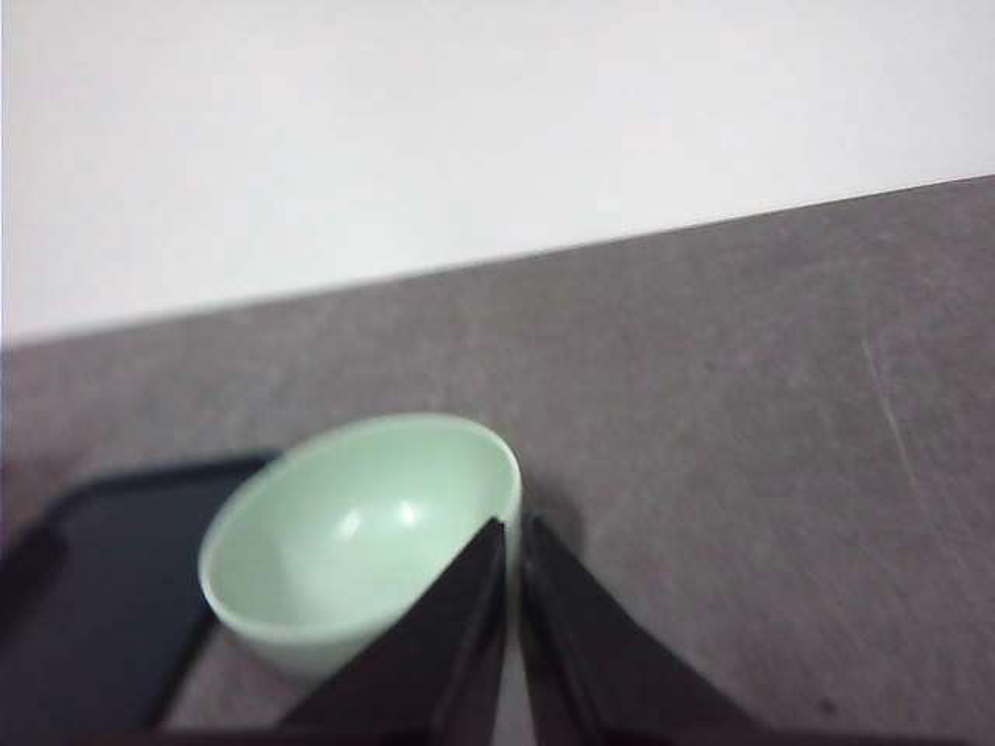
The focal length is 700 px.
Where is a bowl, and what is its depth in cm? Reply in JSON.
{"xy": [333, 540], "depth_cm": 30.9}
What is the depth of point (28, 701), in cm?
30.8
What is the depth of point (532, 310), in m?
0.597
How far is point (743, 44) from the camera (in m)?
0.624
